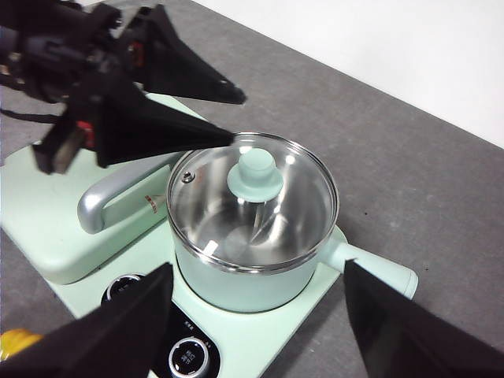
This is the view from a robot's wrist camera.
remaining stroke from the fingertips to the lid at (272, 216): 23.1cm
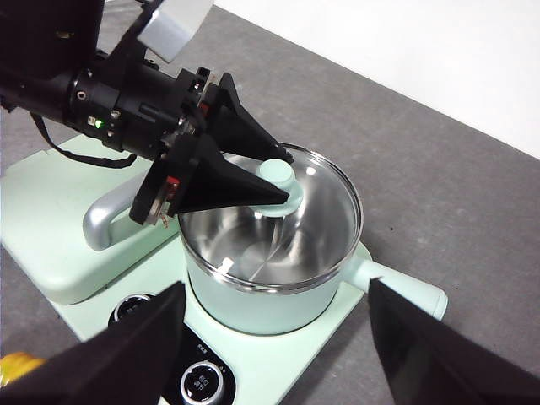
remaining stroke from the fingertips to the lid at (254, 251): 21.2cm
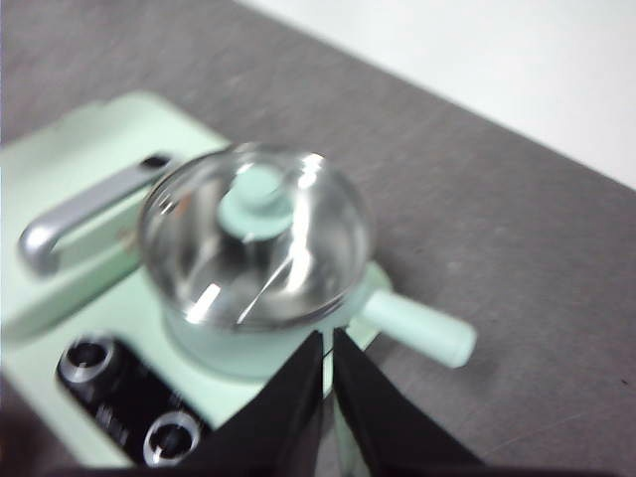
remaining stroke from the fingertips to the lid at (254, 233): 15.7cm
